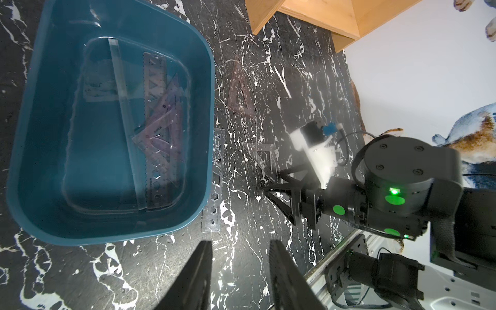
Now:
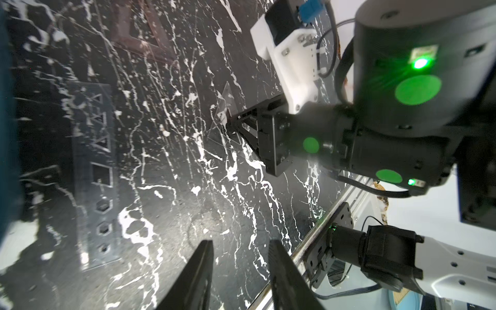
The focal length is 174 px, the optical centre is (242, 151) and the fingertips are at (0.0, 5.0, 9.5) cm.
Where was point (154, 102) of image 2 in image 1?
[242, 140]
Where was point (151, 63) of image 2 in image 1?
[243, 118]
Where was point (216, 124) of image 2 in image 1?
[272, 157]
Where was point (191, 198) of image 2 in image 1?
[255, 203]
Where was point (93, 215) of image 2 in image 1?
[210, 201]
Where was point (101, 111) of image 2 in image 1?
[219, 143]
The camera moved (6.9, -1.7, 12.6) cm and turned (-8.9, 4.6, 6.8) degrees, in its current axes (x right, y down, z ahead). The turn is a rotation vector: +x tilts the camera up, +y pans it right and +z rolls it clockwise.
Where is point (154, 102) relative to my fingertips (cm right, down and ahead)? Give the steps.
In image 1: (242, 140)
Lens distortion: small
With the camera's turn undone = (242, 140) rotated by (8.9, -4.6, -6.8) degrees = (225, 113)
Shift in x = 225 - 154 = 71 px
Pixels from centre = 225 - 242 = -17 px
Depth = (focal length * move right - pixels from centre * move ahead) / shift = (174 * 6.9 - (-17) * 12.6) / 71 = (1200.6 - (-214.2)) / 71 = 1414.8 / 71 = 19.9 cm
Right of the camera: about -10.1 cm
Down from the camera: about -5.2 cm
Offset = (right, down, depth) - fingertips = (-10.1, -5.2, 19.9) - (0.0, 5.0, 9.5) = (-10.1, -10.2, 10.4) cm
Between the fingers? no
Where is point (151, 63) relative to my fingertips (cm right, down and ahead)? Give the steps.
In image 1: (243, 118)
Lens distortion: small
With the camera's turn undone = (243, 118) rotated by (8.9, -4.6, -6.8) degrees = (223, 90)
Shift in x = 223 - 151 = 72 px
Pixels from centre = 223 - 242 = -19 px
Depth = (focal length * move right - pixels from centre * move ahead) / shift = (174 * 6.9 - (-19) * 12.6) / 72 = (1200.6 - (-239.4)) / 72 = 1440 / 72 = 20.0 cm
Right of the camera: about -10.4 cm
Down from the camera: about -9.5 cm
Offset = (right, down, depth) - fingertips = (-10.4, -9.5, 20.0) - (0.0, 5.0, 9.5) = (-10.4, -14.5, 10.5) cm
Between the fingers? no
